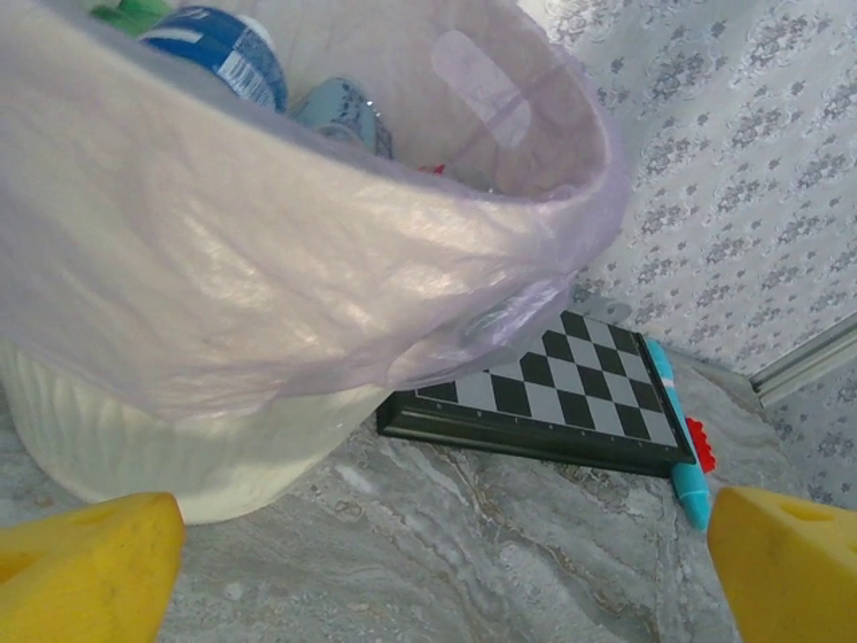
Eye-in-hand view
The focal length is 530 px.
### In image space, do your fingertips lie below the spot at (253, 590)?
no

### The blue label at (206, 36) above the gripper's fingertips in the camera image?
yes

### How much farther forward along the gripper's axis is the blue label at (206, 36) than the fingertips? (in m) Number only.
0.155

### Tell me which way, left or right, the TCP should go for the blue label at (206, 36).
left

